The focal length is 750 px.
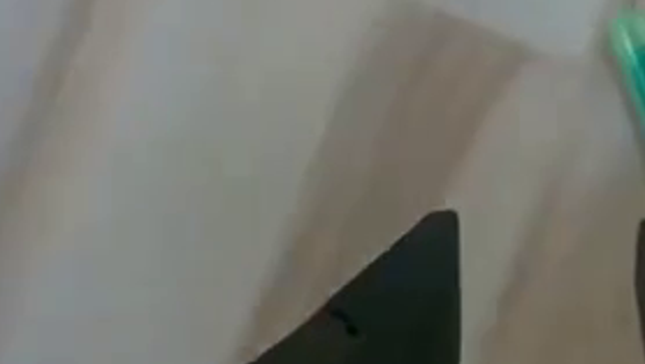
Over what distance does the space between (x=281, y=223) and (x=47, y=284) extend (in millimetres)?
45

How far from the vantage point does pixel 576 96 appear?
136 millimetres

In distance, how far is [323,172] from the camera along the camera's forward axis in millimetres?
146

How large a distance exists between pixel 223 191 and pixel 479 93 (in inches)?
2.03

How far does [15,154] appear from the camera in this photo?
0.517 feet

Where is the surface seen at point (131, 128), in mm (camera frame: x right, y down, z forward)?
(-35, -11, 153)

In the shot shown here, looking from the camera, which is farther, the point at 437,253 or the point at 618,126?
the point at 618,126

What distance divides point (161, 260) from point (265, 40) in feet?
0.150

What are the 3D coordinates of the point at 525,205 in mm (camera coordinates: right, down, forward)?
(38, 5, 138)

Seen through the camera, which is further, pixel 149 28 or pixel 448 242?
pixel 149 28

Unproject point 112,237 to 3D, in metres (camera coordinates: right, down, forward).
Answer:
(-0.038, 0.010, 0.154)

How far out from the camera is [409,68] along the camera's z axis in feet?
0.466

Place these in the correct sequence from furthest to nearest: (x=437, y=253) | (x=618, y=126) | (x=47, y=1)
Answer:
(x=47, y=1) → (x=618, y=126) → (x=437, y=253)

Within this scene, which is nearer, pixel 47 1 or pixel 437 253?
pixel 437 253

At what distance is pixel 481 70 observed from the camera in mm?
139

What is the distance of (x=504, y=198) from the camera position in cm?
13.9

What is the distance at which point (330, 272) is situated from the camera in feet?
0.478

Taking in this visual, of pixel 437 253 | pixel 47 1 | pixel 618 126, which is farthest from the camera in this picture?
pixel 47 1

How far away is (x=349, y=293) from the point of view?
0.081 metres

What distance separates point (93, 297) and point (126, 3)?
5.6 cm

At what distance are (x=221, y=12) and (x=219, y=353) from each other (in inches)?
2.53

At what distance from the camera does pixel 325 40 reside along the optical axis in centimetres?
14.5
